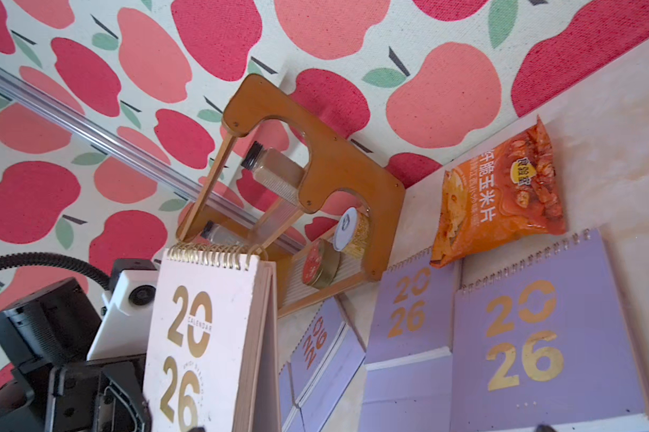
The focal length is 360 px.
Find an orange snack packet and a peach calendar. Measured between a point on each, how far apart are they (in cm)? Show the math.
Orange snack packet: at (500, 195), depth ≈ 35.5 cm
Peach calendar: at (207, 344), depth ≈ 19.7 cm
Difference across the image ≈ 24.1 cm
Depth difference = 35.5 - 19.7 = 15.8 cm
Total distance = sqrt(difference across the image^2 + depth difference^2) = sqrt(24.1^2 + 15.8^2) = 28.8 cm
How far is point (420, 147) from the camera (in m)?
0.60
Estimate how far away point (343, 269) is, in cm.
72.1
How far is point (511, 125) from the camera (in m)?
0.48
